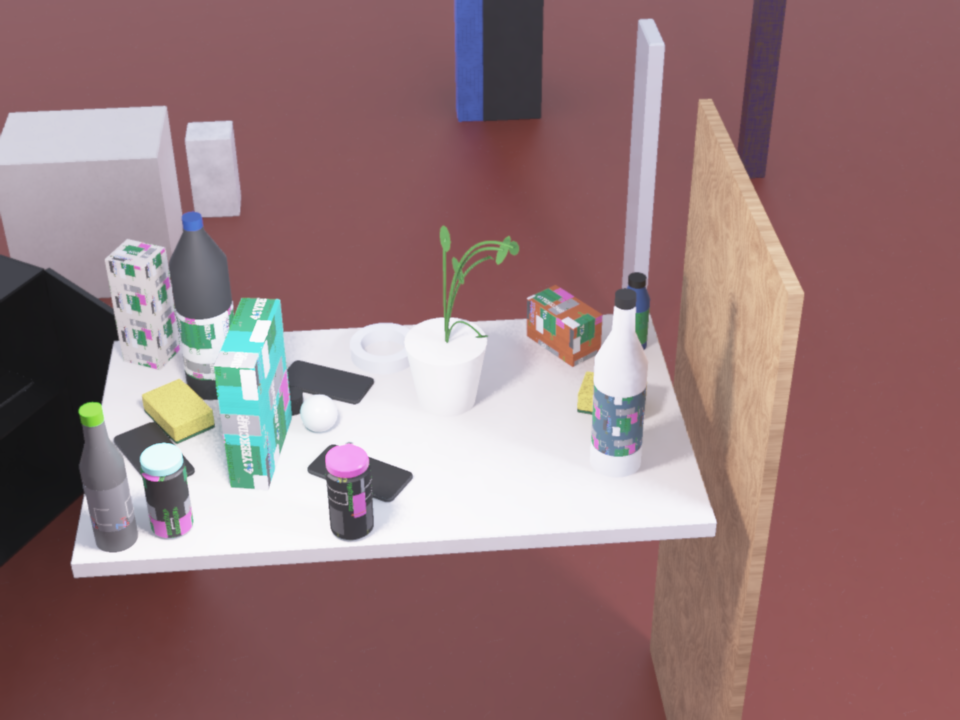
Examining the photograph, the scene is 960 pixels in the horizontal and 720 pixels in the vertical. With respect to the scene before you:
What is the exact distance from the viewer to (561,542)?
211.7cm

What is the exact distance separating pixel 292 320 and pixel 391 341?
159.8cm

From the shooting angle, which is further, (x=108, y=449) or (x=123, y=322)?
(x=123, y=322)

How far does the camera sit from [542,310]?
2425 mm

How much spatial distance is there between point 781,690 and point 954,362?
127.4 centimetres

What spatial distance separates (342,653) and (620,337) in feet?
4.155

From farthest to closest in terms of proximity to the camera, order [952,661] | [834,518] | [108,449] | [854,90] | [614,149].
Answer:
[854,90]
[614,149]
[834,518]
[952,661]
[108,449]

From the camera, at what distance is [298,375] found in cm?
239.3

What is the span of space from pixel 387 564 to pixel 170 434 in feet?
3.580

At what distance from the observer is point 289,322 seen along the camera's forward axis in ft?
13.220

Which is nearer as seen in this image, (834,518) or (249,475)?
(249,475)

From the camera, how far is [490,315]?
4.051 metres

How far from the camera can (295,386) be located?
236.9cm

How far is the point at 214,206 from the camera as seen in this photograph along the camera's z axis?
175.49 inches

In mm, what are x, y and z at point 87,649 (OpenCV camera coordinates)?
(-813, 600, 3073)

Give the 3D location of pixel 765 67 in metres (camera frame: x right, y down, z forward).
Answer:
(0.853, -0.873, 4.430)

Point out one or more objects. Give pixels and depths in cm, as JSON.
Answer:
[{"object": "bottle", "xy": [200, 303], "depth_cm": 224.6}, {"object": "box", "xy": [564, 325], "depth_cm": 239.1}]

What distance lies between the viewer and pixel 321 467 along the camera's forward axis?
2208mm
